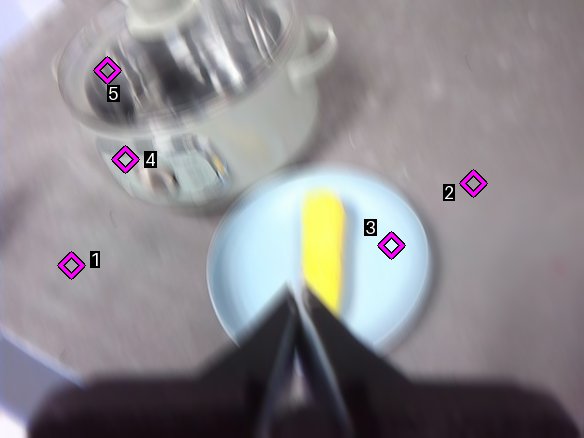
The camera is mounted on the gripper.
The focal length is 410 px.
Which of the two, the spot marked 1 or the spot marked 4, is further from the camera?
The spot marked 1
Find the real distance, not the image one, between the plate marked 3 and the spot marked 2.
106 mm
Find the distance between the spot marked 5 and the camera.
448 mm
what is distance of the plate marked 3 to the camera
380 mm
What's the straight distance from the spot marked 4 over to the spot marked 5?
141 mm
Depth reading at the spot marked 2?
404 mm
